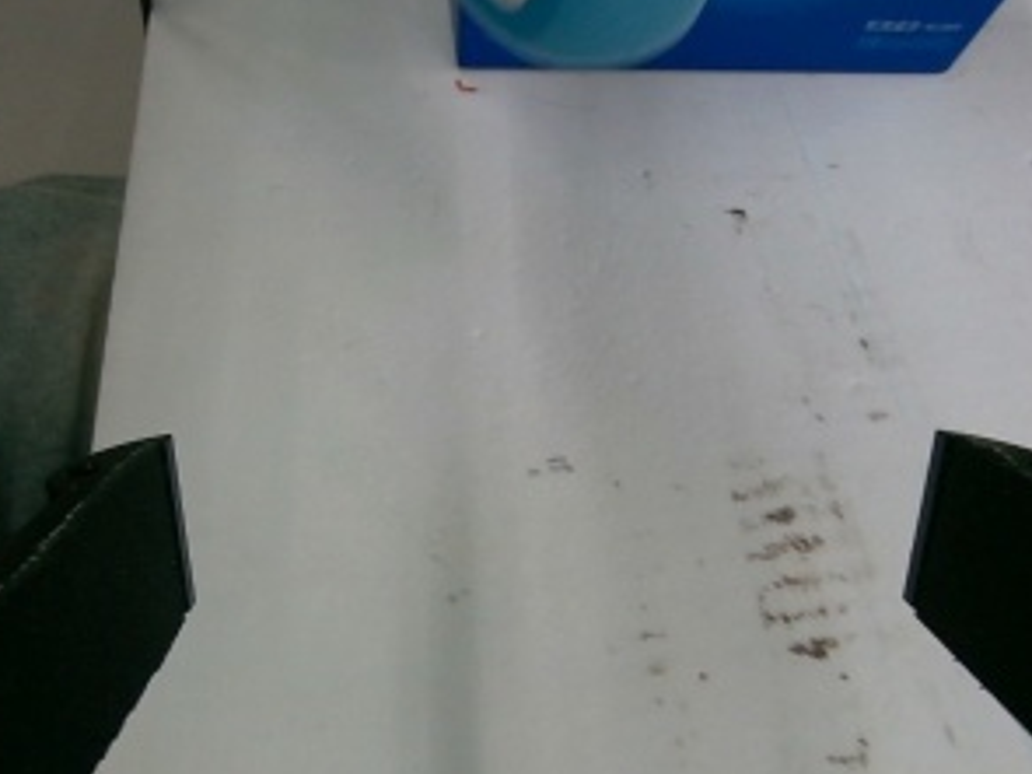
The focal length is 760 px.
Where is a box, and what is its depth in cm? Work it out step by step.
Position in the image: (795, 33)
Opposite edges: (456, 33), (974, 33)
Size in the image = 974 − 456 = 518 px
True size ≈ 24.2 cm
Depth = focal length × true size ÷ size in the image = 760 × 24.2 ÷ 518 = 35.5 cm
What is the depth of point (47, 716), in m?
0.070
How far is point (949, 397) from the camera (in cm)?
29.4
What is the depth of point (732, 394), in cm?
28.9
